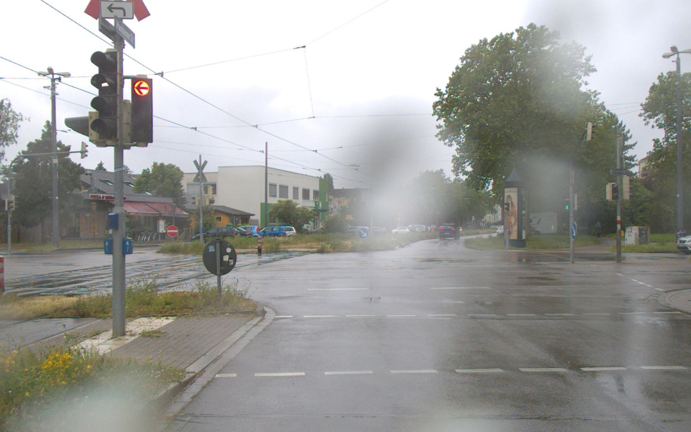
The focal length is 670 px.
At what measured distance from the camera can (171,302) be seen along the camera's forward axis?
11513mm

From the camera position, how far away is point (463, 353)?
304 inches

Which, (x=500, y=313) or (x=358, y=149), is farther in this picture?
(x=358, y=149)

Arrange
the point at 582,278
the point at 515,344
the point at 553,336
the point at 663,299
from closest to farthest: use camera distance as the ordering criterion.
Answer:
the point at 515,344
the point at 553,336
the point at 663,299
the point at 582,278

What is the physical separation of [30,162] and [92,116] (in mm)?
46113

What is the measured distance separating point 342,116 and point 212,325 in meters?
26.9

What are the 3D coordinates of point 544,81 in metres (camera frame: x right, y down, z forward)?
(14.31, -9.21, 47.71)

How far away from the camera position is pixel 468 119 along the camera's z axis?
51.0 m

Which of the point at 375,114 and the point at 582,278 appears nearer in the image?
the point at 582,278

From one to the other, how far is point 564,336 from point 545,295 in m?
5.48

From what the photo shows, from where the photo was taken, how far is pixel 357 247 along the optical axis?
35.2 metres

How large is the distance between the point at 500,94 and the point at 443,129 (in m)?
6.23

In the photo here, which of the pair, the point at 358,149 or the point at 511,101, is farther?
the point at 511,101

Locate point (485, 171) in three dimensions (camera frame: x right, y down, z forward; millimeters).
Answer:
(11936, -3647, 56459)

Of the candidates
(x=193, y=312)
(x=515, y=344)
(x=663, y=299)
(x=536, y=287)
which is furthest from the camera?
(x=536, y=287)

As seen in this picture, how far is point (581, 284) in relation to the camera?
16601 millimetres

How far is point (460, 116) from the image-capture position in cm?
5373

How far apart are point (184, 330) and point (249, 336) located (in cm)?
107

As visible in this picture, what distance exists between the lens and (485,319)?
10602 millimetres

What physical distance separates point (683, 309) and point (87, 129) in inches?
416

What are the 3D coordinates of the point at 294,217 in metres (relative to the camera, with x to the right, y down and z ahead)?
(-5.90, 0.16, 78.05)

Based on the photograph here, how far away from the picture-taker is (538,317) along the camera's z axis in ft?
36.2

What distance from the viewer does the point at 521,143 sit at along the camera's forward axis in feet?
167
